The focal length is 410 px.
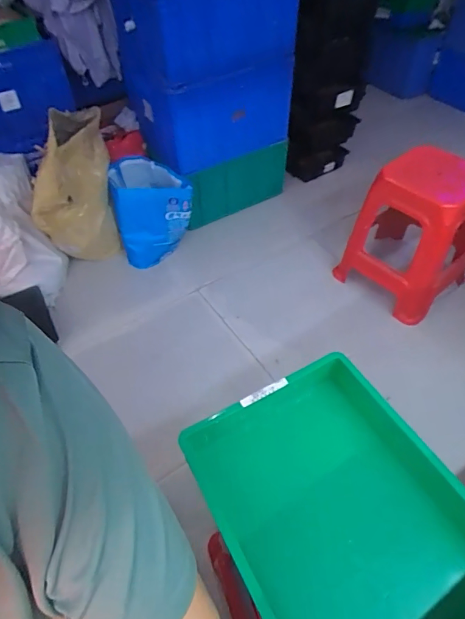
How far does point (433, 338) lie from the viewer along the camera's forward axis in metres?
1.470

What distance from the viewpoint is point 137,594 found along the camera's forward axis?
261 mm

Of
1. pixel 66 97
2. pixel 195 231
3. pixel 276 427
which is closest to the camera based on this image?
pixel 276 427

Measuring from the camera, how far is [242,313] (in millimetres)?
1550

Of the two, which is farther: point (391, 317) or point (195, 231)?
point (195, 231)

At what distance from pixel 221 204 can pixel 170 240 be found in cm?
32.5

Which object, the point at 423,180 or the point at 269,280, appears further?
the point at 269,280

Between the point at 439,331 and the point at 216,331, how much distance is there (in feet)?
2.617

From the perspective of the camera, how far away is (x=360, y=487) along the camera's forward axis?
733 mm

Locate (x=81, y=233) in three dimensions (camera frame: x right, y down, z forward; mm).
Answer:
(-545, -276, 1498)

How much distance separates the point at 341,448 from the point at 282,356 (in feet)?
2.201

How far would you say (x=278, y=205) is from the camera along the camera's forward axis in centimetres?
191.3

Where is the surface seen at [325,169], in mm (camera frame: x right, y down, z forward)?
(456, -682, 2022)

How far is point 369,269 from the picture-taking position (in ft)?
5.037

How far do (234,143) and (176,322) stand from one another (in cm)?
73.1

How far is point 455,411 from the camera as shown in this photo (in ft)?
4.231

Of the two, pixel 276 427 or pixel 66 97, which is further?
pixel 66 97

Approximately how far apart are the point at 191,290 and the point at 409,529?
1112mm

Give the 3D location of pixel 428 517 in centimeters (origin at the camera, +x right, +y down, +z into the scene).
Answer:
(32.3, 34.2, 68.2)

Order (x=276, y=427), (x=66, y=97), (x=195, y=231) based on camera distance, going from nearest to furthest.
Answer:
(x=276, y=427)
(x=66, y=97)
(x=195, y=231)

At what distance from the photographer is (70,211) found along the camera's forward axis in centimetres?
139.9

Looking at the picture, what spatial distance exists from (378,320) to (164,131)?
3.581ft

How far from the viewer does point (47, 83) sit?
1.378m
